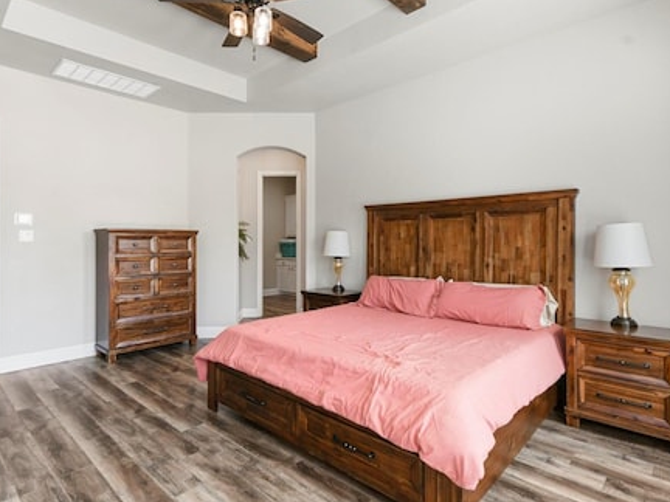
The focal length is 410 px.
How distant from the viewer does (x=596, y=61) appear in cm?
313

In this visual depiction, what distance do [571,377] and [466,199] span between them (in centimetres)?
163

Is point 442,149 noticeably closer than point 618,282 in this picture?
No

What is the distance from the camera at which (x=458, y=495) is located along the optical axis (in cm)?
169

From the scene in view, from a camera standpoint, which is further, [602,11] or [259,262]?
[259,262]

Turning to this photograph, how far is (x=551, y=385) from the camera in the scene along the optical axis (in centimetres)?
270

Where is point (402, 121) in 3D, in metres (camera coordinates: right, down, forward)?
(0.68, -1.35, 4.27)

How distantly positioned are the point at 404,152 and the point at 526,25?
150 centimetres

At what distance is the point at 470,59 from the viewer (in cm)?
375

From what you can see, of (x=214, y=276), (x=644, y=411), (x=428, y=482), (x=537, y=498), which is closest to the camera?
(x=428, y=482)

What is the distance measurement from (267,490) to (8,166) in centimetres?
373

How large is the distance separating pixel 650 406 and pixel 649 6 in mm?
2629

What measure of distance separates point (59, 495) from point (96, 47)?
11.0 feet

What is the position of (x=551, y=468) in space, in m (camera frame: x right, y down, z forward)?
(1.17, 1.19, 2.36)

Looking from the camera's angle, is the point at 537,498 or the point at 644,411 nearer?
the point at 537,498

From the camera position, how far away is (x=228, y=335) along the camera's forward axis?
2.77 meters

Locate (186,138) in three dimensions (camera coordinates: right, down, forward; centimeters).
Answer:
(-190, -144, 508)

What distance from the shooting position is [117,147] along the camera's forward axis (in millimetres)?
4413

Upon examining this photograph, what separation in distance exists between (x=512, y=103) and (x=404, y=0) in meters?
1.29

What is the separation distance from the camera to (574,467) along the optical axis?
2.38m

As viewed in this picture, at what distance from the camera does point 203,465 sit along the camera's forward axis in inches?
88.8

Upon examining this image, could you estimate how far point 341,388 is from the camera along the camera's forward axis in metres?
2.06

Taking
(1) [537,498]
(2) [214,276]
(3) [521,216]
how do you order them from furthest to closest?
(2) [214,276]
(3) [521,216]
(1) [537,498]
